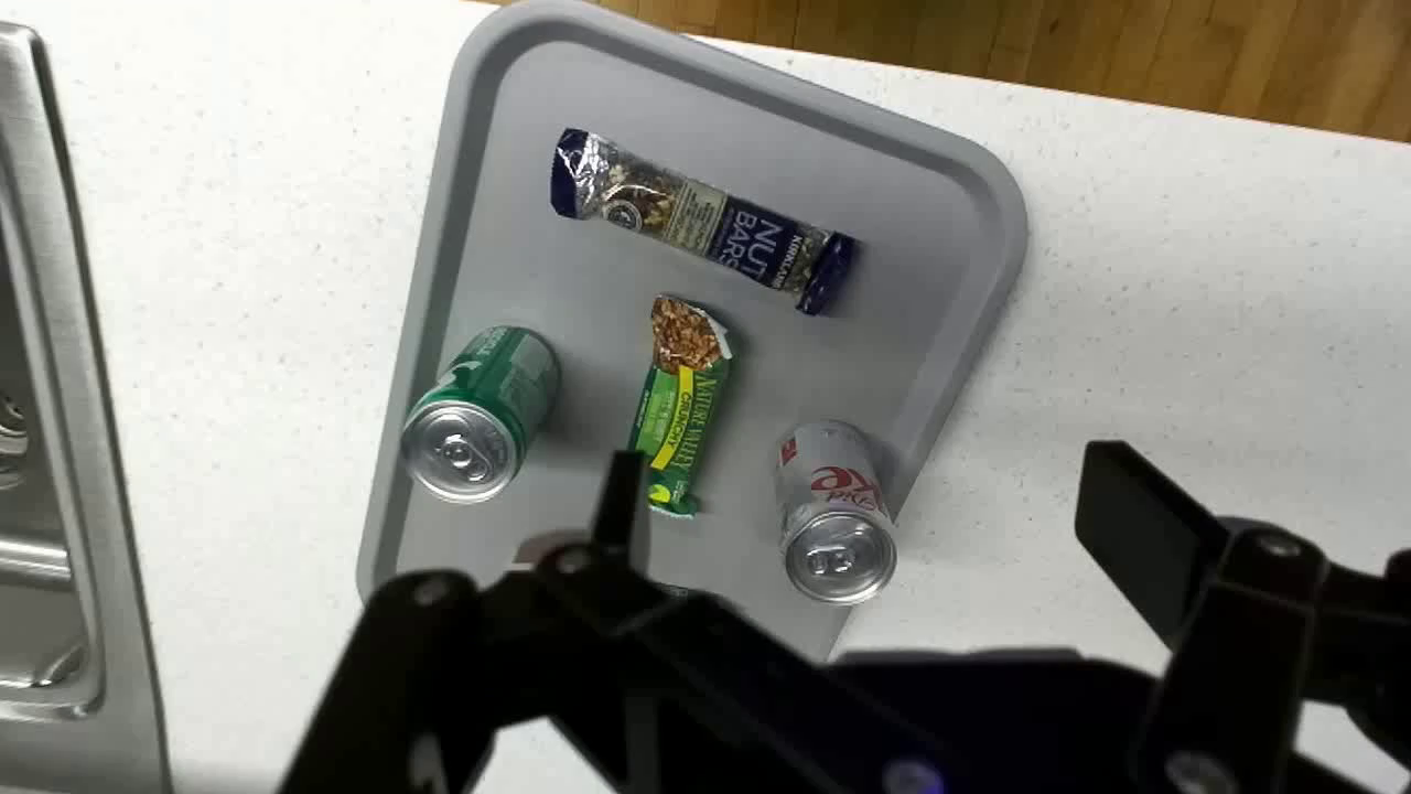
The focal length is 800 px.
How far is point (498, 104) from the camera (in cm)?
41.4
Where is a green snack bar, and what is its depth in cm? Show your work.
Position in the image: (688, 373)
Edge pixels: (639, 400), (712, 413)
Size in the image = √((712 − 639)² + (413 − 400)²) = 74 px
True size ≈ 4.1 cm
Depth = focal length × true size / size in the image = 800 × 4.1 / 74 = 44.3 cm
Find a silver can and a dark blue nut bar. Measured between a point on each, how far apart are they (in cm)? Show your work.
Silver can: pixel (840, 549), depth ≈ 38.7 cm
Dark blue nut bar: pixel (614, 185), depth ≈ 41.2 cm
Offset in the image plane ≈ 21.3 cm
Depth offset = 41.2 − 38.7 = 2.5 cm
Straight-line distance = √(offset in the image plane² + depth offset²) = √(21.3² + 2.5²) = 21.4 cm
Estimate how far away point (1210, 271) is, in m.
0.435
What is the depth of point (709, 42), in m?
0.395
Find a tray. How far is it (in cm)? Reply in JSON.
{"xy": [566, 64], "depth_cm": 40.6}
